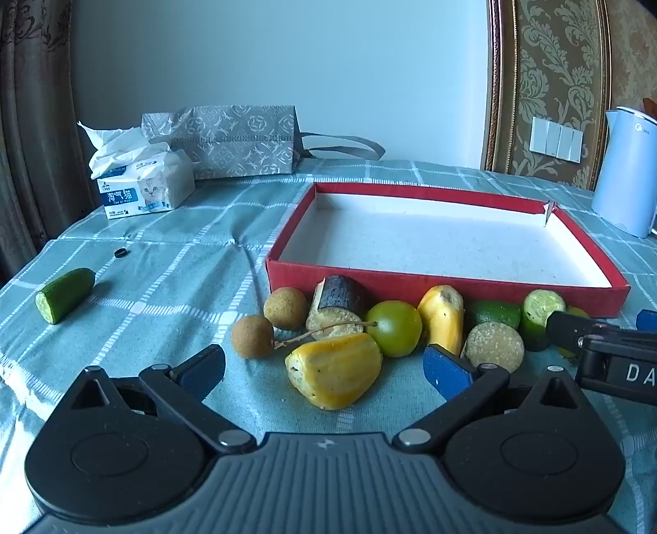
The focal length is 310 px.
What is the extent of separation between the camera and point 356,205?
37.0 cm

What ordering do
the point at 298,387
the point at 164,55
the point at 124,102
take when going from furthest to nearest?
1. the point at 124,102
2. the point at 164,55
3. the point at 298,387

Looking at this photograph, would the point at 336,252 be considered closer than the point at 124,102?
Yes

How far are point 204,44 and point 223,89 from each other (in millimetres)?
156

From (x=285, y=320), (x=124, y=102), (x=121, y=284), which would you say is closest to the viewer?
(x=285, y=320)

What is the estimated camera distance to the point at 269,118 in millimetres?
446

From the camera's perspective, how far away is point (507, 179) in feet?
1.77

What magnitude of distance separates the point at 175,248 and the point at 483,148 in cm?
67.6

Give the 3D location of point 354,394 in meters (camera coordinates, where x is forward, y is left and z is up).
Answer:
(0.150, -0.015, -0.062)

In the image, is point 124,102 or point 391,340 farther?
point 124,102

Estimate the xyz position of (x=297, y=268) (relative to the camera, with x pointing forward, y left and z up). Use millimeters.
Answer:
(205, 18, 4)

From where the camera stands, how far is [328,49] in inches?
23.70

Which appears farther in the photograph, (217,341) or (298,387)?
(217,341)

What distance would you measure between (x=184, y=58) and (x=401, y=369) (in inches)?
35.39

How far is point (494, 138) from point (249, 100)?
0.61 metres

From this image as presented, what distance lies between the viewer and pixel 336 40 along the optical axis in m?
0.58

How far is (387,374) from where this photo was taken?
6.70 inches

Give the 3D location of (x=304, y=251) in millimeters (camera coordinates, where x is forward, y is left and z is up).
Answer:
(281, 19, 20)

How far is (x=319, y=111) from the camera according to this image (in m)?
0.69

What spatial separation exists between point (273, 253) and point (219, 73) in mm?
708

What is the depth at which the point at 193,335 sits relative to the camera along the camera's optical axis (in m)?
0.20

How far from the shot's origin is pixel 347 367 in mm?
152

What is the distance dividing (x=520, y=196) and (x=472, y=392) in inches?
19.51
